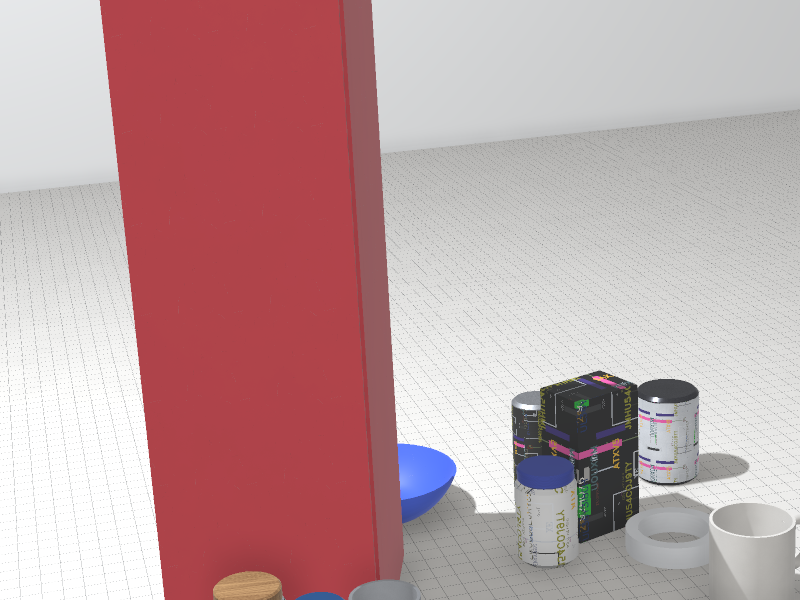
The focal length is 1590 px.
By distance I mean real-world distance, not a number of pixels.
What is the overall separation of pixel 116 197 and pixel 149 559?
6.041ft

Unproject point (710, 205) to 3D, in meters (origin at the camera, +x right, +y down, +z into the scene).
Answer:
(0.614, -0.187, 3.142)

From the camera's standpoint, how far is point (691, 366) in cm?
226.2

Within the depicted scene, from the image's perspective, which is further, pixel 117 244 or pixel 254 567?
pixel 117 244

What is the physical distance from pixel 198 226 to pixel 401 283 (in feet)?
4.425

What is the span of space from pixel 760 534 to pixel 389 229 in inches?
61.75

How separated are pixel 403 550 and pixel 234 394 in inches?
14.77

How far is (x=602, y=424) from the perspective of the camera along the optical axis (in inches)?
67.69

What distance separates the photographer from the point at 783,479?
1.874m

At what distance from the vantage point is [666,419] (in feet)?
6.058

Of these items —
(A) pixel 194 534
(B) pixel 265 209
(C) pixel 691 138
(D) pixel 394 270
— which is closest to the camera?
(B) pixel 265 209

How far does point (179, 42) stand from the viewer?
1.355 meters

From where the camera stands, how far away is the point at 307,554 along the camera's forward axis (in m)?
1.490

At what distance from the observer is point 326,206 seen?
4.553 ft

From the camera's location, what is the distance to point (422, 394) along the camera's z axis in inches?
87.12

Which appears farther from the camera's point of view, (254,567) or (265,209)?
(254,567)

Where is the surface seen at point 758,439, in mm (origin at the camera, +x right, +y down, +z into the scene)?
(450, 175, 1994)
